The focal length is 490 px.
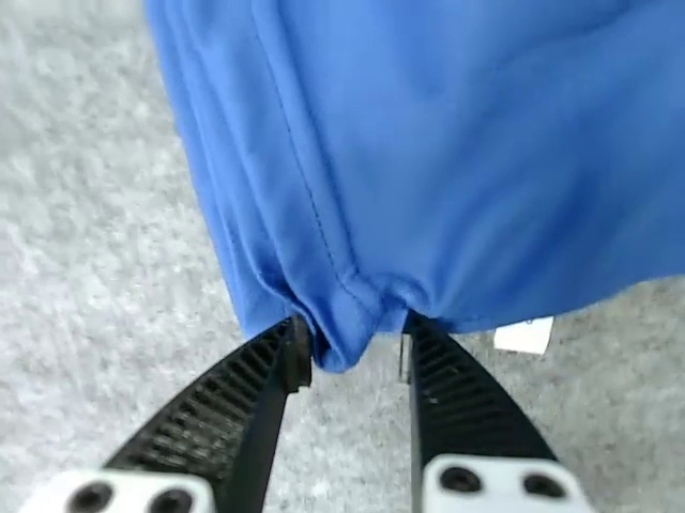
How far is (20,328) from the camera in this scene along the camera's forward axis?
0.460 ft

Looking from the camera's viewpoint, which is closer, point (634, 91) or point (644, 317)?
point (634, 91)

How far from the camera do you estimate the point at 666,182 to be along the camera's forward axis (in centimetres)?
12.1

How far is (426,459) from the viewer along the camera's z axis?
79 mm

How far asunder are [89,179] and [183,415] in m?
0.07

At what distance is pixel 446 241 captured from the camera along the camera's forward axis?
12.7 centimetres

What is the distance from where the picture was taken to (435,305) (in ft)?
0.43

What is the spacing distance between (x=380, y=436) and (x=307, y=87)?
0.363 ft

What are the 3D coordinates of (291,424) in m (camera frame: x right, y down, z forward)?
(-0.012, 0.056, 0.156)

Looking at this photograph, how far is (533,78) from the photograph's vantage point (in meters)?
0.11

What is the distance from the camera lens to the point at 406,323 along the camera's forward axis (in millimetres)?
124

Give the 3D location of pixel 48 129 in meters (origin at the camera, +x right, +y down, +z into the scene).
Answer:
(-0.067, -0.029, 0.117)

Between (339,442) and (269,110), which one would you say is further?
(339,442)

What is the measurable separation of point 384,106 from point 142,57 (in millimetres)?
56

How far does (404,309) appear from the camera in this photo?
13.2 cm

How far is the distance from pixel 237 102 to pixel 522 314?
93mm

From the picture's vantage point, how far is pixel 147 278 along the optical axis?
5.27 inches

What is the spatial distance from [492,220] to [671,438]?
10.6 cm

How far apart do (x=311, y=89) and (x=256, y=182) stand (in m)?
0.03

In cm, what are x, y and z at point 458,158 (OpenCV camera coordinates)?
(3.2, -2.3, 12.0)

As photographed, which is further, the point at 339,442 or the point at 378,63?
the point at 339,442
